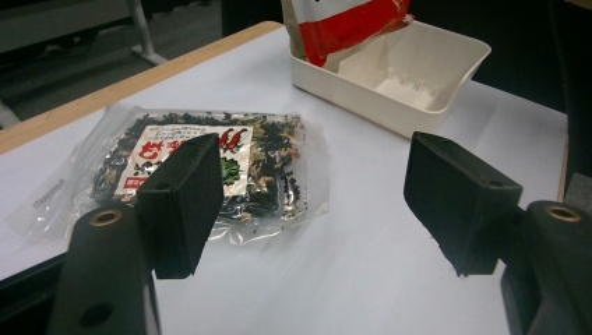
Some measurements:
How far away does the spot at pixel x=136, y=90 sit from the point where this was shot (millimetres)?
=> about 444mm
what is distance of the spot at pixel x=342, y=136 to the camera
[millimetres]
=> about 383mm
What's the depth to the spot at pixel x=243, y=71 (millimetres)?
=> about 476mm
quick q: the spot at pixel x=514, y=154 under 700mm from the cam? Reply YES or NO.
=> YES
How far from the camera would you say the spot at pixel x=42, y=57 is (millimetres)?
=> about 1718mm
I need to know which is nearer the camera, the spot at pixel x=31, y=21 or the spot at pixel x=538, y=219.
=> the spot at pixel x=538, y=219
